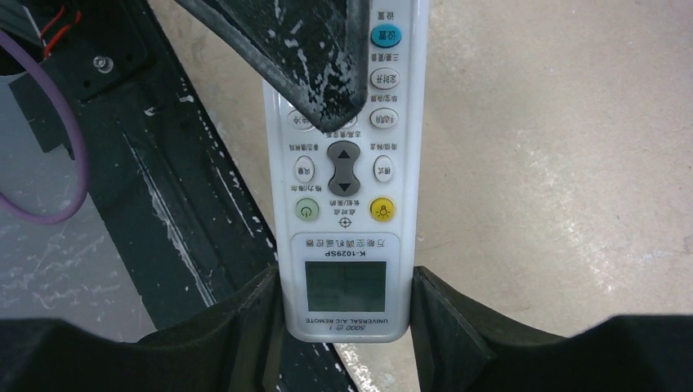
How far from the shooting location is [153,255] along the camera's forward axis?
0.891 ft

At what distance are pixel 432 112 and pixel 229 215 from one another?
0.565 feet

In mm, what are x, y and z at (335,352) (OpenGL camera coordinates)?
(-13, -114, -265)

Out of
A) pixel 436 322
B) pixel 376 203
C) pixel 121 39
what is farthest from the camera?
pixel 121 39

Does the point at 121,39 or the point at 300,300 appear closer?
the point at 300,300

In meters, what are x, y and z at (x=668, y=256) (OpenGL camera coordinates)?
(0.221, -0.039, -0.245)

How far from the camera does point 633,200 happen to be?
9.78 inches

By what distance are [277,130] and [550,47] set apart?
0.241m

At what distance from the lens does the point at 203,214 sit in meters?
0.273

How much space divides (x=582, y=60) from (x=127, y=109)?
0.347 metres

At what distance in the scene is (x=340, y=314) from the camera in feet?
0.430

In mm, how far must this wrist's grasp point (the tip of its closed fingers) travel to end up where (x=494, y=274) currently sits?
152

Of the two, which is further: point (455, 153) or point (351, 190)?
point (455, 153)

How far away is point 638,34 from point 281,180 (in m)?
0.289

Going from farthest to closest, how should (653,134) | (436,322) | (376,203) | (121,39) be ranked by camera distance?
(121,39) > (653,134) > (376,203) > (436,322)

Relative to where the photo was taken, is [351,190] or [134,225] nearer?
[351,190]

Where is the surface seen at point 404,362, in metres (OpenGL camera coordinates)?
(0.037, -0.119, -0.260)

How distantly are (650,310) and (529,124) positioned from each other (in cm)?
15.5

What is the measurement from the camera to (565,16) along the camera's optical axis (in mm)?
256

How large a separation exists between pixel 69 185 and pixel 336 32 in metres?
0.305

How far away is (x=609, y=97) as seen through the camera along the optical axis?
0.252 metres

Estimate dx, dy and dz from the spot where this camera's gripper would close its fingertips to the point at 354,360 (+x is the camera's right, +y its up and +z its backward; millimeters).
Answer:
(3, -93, -115)

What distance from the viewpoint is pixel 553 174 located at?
254 millimetres

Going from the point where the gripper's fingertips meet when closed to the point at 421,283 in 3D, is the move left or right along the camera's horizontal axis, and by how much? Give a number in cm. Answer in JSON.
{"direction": "right", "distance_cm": 2.4}

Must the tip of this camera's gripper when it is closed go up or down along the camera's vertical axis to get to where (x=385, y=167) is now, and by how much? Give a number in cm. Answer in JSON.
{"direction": "up", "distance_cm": 3.7}

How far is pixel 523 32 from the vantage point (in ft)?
0.847

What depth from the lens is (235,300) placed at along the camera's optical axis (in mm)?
95
